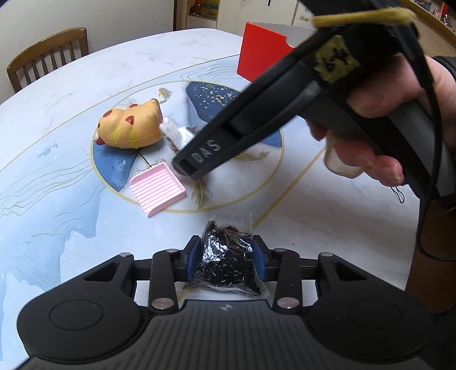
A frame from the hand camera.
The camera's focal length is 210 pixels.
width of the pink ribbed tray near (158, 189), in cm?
Looks like 4.3 cm.
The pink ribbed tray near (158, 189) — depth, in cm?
Its depth is about 19.1 cm.
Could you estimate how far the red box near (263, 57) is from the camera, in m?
Depth: 0.301 m.
